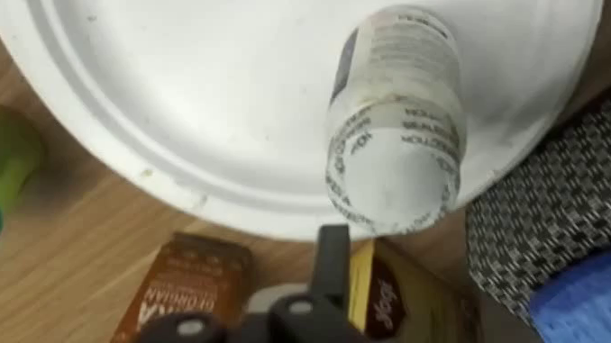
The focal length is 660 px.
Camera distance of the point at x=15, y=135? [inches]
11.8in
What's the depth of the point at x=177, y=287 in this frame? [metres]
0.303m
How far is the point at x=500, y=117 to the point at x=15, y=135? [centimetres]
20.6cm
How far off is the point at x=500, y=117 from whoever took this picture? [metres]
0.251m
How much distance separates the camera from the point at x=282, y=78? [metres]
0.272m
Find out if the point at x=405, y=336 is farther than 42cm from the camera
no
